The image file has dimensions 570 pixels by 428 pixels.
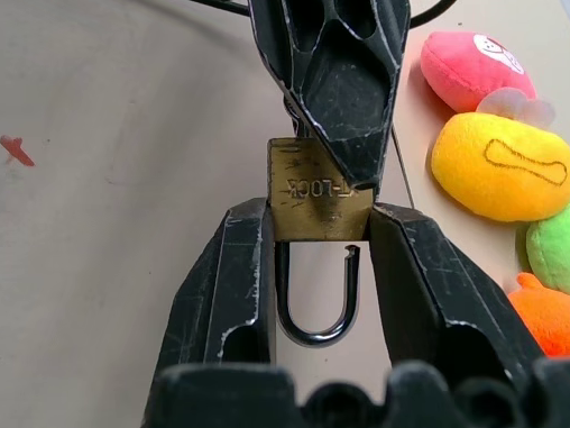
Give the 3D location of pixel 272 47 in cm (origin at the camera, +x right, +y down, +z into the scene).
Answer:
(-0.2, -3.1, 8.2)

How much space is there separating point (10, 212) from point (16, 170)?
18 mm

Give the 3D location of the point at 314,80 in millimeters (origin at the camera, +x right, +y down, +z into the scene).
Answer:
(6, -25, 82)

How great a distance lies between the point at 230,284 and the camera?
7.0 cm

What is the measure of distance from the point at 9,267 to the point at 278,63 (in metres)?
0.135

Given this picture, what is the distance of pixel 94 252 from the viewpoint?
17.9 cm

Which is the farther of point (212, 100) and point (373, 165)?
point (212, 100)

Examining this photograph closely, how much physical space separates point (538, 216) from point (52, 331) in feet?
0.963

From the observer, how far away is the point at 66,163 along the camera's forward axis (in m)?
0.185

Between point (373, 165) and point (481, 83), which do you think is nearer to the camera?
point (373, 165)

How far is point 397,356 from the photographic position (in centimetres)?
8.5

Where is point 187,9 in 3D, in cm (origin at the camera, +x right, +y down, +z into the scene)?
(-5.6, -11.9, 25.2)

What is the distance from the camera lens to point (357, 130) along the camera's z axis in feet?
0.273

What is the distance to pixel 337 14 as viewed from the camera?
79mm

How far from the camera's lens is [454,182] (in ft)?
0.956

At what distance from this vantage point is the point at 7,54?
18.7 cm

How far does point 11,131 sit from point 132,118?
51mm

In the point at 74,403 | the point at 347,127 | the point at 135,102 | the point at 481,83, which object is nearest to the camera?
the point at 347,127

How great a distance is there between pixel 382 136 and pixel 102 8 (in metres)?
0.200

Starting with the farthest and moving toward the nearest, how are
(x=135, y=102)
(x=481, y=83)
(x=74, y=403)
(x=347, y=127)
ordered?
(x=481, y=83)
(x=135, y=102)
(x=74, y=403)
(x=347, y=127)

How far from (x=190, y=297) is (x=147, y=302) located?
0.398 feet

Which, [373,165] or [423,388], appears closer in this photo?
[423,388]

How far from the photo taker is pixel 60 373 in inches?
6.24
